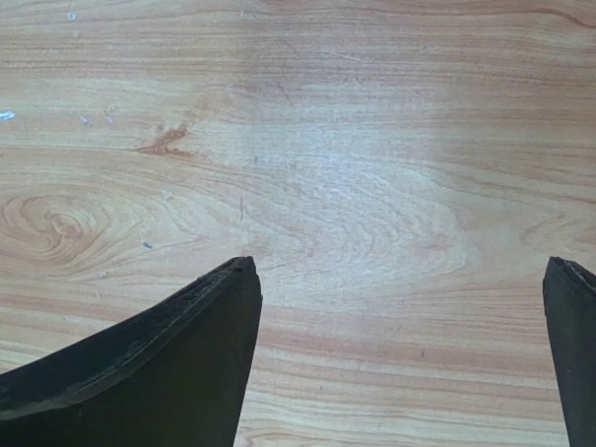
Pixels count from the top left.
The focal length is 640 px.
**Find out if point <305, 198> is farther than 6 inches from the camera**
yes

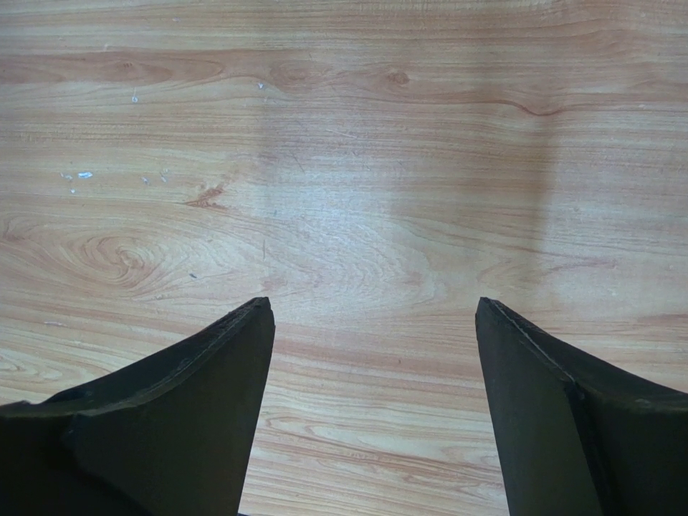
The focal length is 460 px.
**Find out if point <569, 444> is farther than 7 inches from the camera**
no

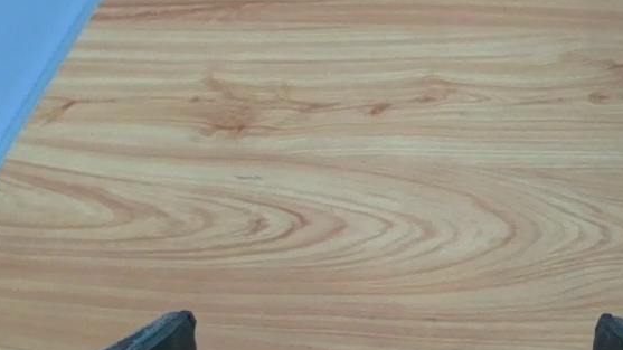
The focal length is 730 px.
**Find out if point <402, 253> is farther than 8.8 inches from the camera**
yes

